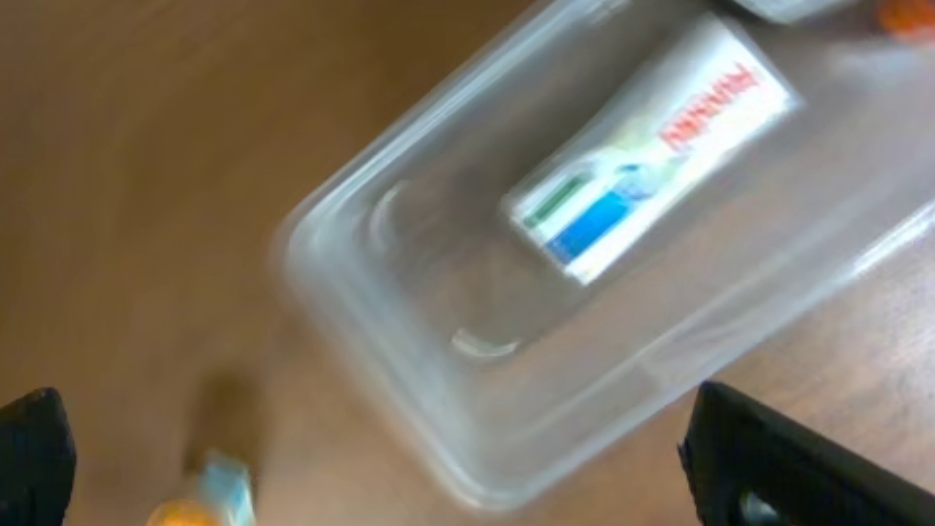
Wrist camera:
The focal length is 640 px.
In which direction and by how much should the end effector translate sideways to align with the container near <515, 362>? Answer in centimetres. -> right 6.6
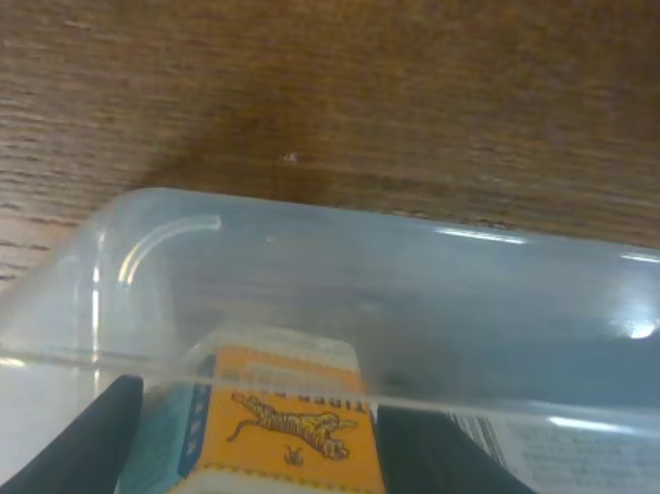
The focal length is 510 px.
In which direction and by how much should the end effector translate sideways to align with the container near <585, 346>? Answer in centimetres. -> right 8.0
